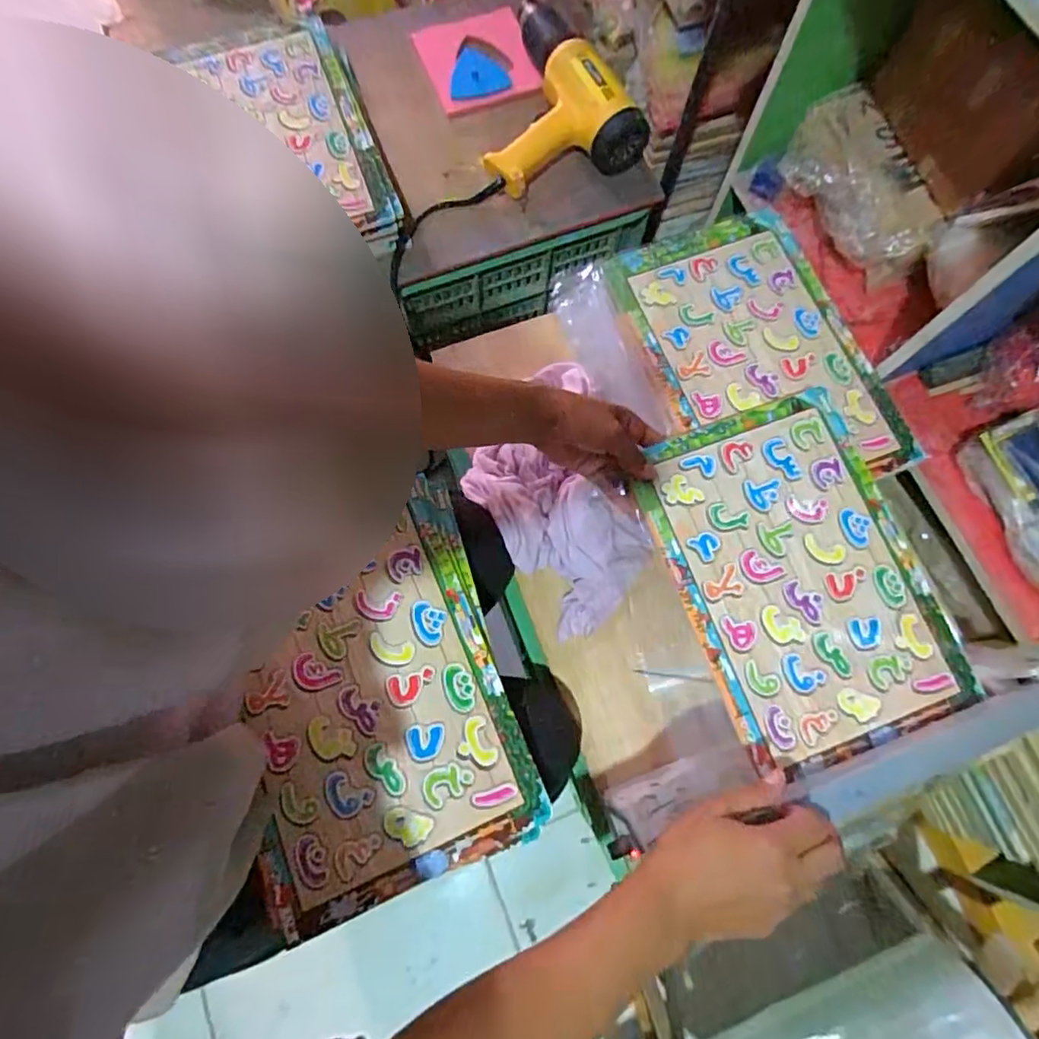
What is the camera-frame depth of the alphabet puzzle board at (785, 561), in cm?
51.5
